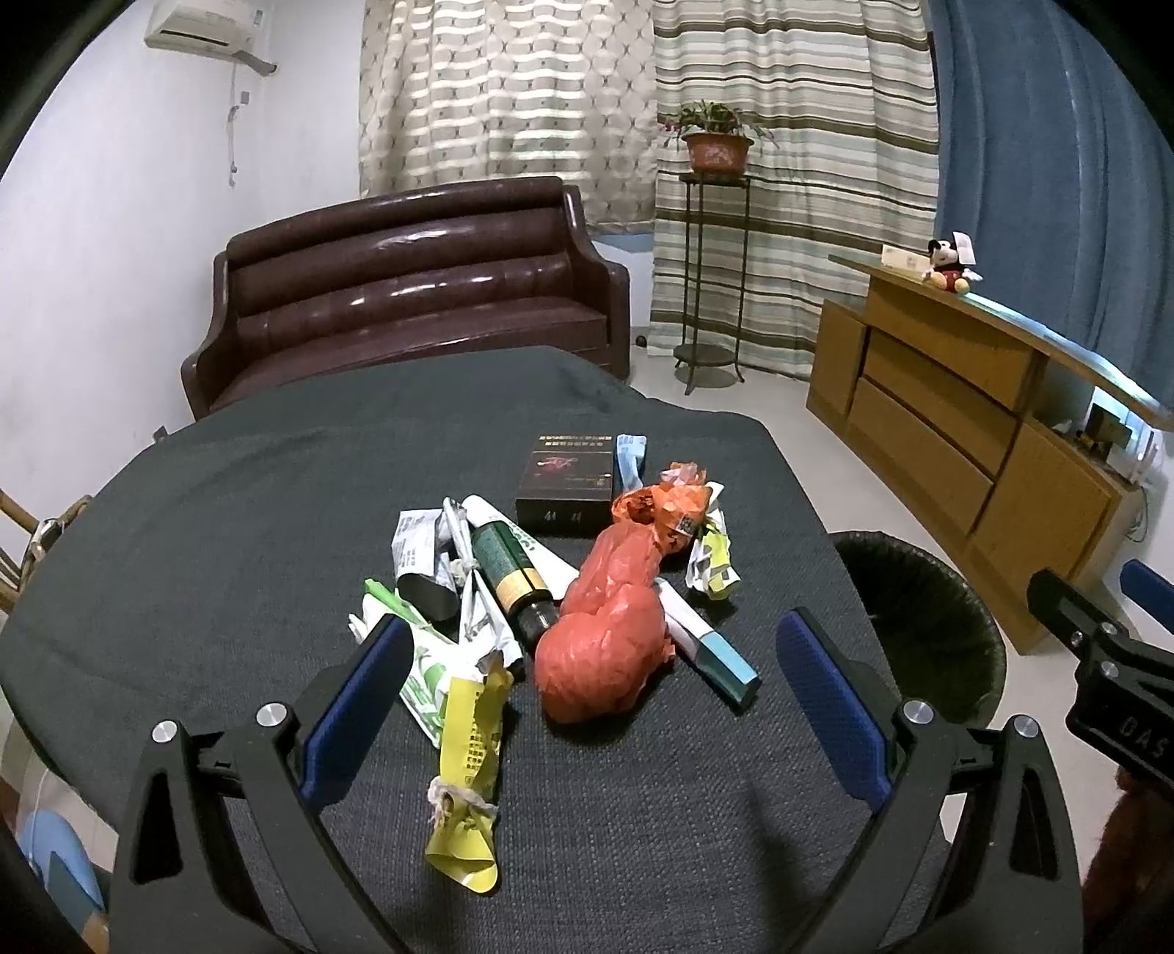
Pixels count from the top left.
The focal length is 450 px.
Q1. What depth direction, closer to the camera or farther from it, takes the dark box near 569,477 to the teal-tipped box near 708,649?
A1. Closer

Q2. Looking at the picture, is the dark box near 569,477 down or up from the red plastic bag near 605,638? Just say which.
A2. Up

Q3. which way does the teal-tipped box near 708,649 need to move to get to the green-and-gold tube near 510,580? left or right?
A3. Left

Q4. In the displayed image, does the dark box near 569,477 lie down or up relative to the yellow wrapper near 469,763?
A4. Up

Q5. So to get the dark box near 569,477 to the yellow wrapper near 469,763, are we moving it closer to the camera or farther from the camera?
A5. Closer

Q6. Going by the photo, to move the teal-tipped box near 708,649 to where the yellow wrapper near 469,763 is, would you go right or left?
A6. Left

